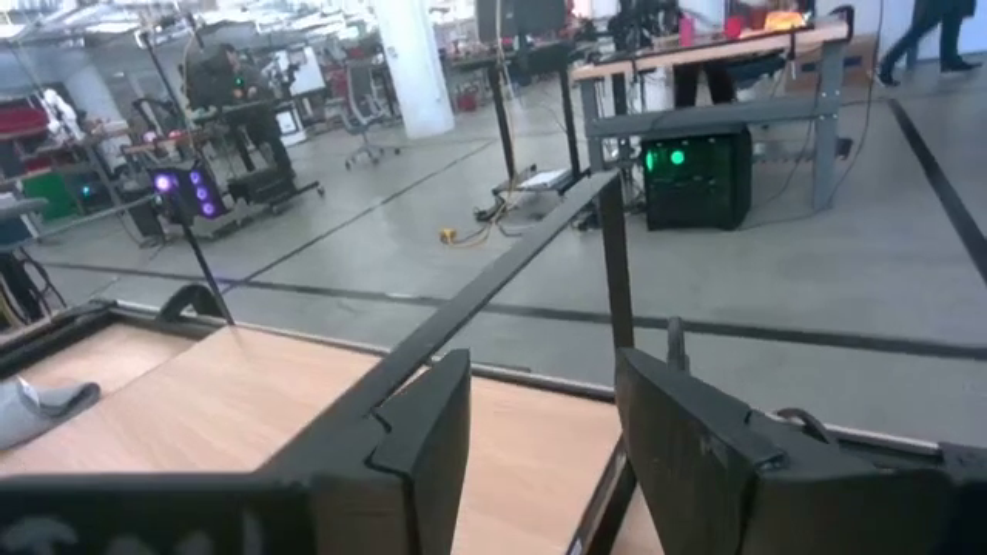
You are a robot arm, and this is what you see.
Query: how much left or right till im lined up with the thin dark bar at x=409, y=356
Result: Left by 3.2 cm
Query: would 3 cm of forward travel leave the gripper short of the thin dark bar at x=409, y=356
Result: No
